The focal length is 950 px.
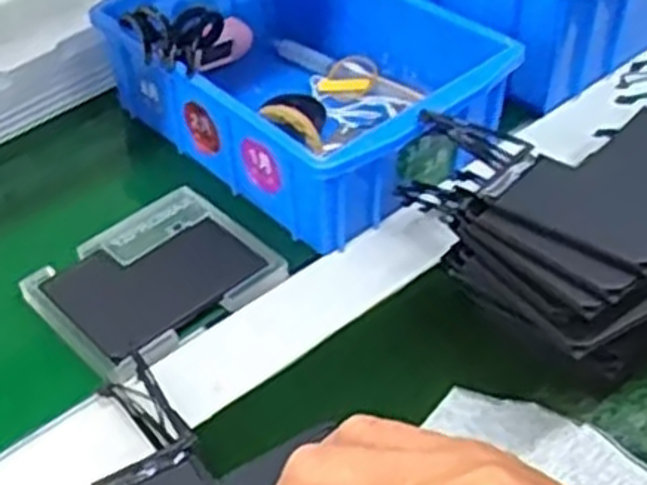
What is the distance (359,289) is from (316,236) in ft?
0.137

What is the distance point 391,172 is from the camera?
0.455 metres

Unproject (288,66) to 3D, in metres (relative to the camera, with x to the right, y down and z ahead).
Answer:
(-0.021, -0.103, 0.562)

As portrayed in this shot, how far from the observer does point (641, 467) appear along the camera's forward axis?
36.7 cm

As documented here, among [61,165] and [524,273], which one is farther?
[61,165]

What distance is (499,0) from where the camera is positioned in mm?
503

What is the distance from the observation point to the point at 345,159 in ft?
1.366

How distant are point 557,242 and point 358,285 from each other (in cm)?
13.8

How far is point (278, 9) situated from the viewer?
0.576 meters

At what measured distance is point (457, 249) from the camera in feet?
1.270

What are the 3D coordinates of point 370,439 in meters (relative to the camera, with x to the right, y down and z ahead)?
(0.013, 0.058, 0.275)

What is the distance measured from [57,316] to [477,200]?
0.192m

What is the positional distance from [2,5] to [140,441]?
0.314 meters

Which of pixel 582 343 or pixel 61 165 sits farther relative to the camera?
pixel 61 165

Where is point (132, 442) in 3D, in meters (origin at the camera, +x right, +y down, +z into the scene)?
(-0.077, 0.080, 0.370)

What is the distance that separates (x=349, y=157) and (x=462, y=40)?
0.382 ft

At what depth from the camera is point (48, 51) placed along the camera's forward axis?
1.711 ft

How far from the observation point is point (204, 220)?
1.522ft

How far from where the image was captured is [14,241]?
48.4 centimetres

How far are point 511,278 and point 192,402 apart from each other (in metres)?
0.192
